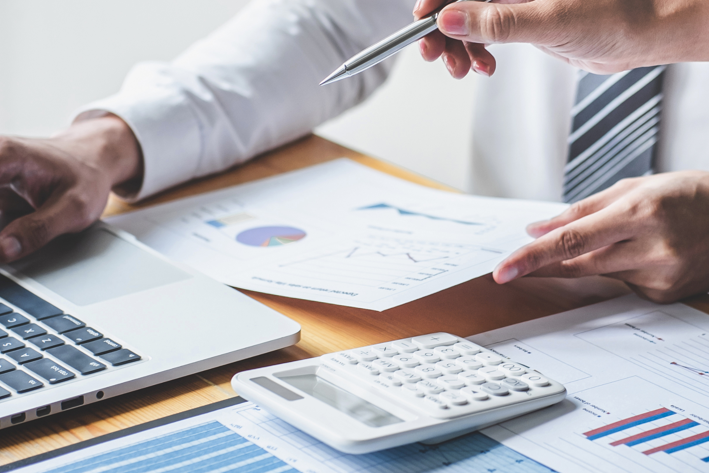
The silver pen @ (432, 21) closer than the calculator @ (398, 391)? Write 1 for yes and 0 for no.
0
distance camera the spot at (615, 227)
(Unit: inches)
Estimated at 32 inches.
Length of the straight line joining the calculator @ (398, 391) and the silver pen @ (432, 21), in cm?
It comes to 24 centimeters.
